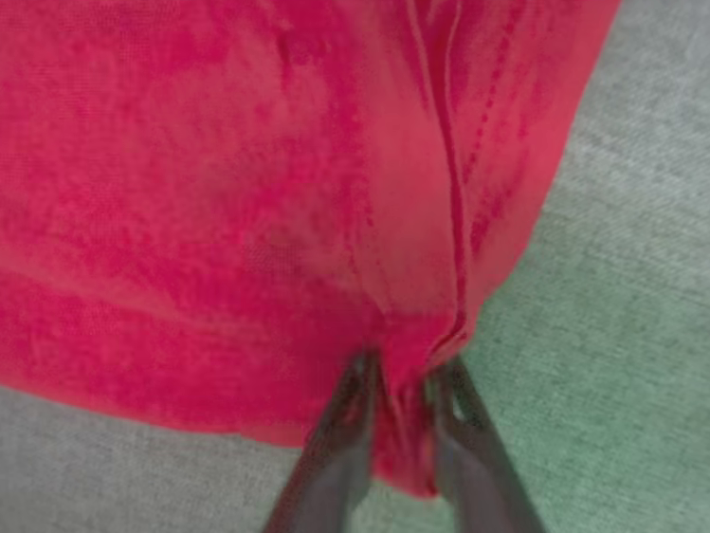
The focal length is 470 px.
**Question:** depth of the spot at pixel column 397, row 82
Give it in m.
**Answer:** Its depth is about 0.079 m.

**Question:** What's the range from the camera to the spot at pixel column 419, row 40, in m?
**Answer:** 0.077 m, roughly.

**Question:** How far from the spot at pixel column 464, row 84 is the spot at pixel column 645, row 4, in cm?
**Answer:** Just about 3.5 cm.

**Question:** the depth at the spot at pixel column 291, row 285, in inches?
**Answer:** Estimated at 3.7 in.

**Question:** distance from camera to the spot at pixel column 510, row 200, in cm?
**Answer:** The spot at pixel column 510, row 200 sits about 8.3 cm away.

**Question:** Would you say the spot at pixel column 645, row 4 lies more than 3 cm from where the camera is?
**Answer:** Yes.

